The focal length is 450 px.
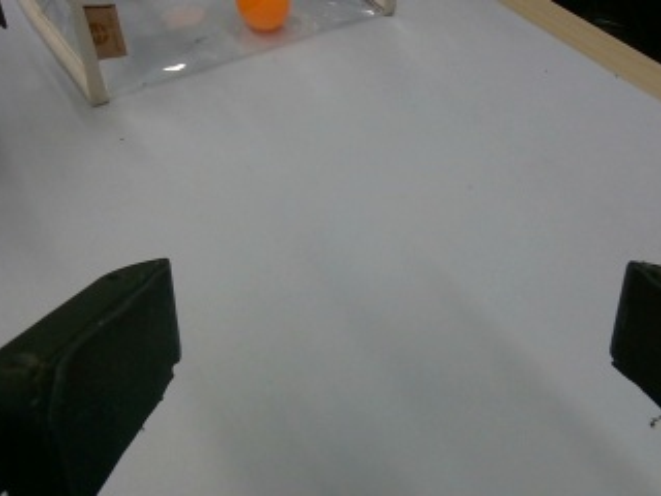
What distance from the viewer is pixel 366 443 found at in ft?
0.599

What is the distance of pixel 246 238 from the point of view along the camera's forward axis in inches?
9.41

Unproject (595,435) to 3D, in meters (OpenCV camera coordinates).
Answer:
(0.115, 0.081, 0.187)

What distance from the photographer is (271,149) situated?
278 millimetres

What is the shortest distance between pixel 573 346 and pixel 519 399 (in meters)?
0.042

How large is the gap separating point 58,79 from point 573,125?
1.158ft

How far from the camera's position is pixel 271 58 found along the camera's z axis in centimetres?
33.3

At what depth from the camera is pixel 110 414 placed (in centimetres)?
6.7

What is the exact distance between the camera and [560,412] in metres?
0.192

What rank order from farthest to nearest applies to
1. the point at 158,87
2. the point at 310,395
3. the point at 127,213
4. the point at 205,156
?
the point at 158,87 → the point at 205,156 → the point at 127,213 → the point at 310,395

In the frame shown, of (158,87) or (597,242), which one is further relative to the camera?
(158,87)

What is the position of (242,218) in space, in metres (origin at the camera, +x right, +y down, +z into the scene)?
(-0.047, -0.016, 0.247)

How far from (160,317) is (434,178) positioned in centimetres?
21.9

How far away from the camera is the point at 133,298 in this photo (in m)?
0.073

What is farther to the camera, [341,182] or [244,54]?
[244,54]

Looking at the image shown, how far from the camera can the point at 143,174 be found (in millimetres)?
261
